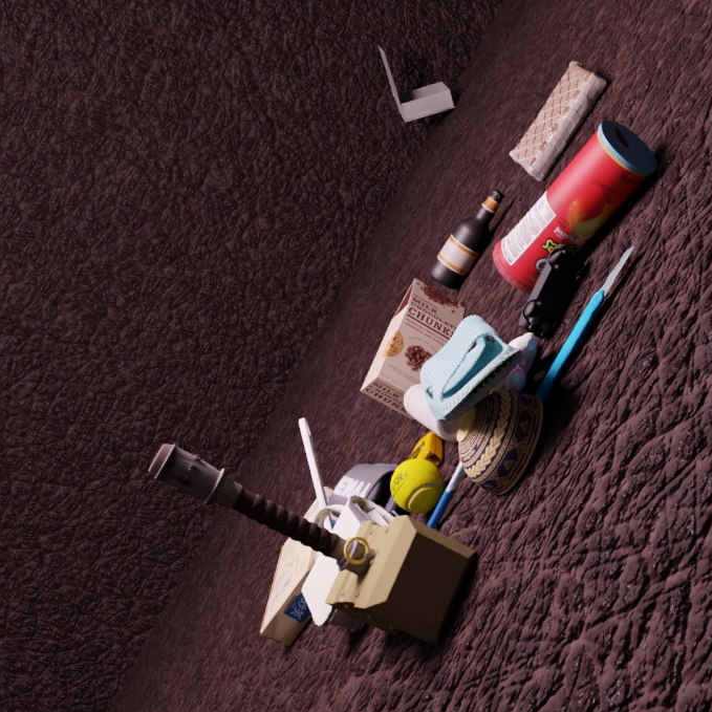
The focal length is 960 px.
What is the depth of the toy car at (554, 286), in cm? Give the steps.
Endpoints: (566, 245), (537, 336)
Actual size ~ 11.2 cm
Apparent size = sqrt((566 - 537)**2 + (336 - 245)**2) = 96 px
Distance from the camera = focal length * actual size / apparent size = 960 * 11.2 / 96 = 112.0 cm
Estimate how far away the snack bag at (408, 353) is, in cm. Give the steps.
Endpoints: (443, 289), (380, 404)
Actual size ~ 20.3 cm
Apparent size = sqrt((443 - 380)**2 + (404 - 289)**2) = 131 px
Distance from the camera = focal length * actual size / apparent size = 960 * 20.3 / 131 = 148.8 cm
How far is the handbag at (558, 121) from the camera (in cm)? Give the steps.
Endpoints: (590, 71), (524, 170)
Actual size ~ 19.0 cm
Apparent size = sqrt((590 - 524)**2 + (170 - 71)**2) = 119 px
Distance from the camera = focal length * actual size / apparent size = 960 * 19.0 / 119 = 153.3 cm
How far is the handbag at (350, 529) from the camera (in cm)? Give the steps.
Endpoints: (357, 496), (316, 625)
Actual size ~ 17.5 cm
Apparent size = sqrt((357 - 316)**2 + (625 - 496)**2) = 135 px
Distance from the camera = focal length * actual size / apparent size = 960 * 17.5 / 135 = 124.4 cm
